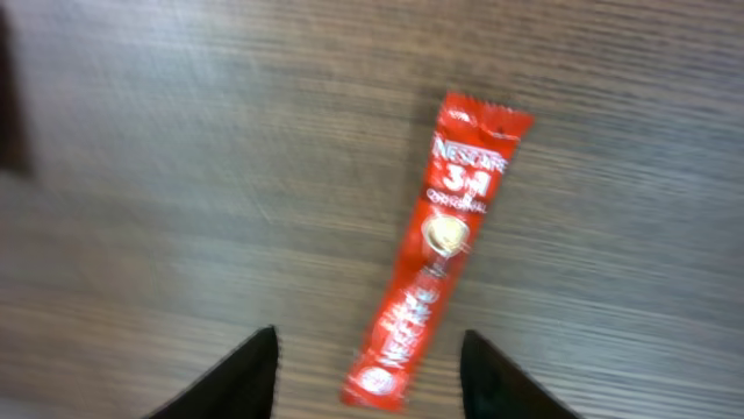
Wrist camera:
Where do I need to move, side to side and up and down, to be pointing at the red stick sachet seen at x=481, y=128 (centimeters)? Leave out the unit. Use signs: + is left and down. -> -4, -4
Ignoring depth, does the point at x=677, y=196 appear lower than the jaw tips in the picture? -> no
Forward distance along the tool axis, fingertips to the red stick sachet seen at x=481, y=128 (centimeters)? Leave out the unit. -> 7
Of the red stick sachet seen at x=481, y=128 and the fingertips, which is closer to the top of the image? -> the red stick sachet seen at x=481, y=128
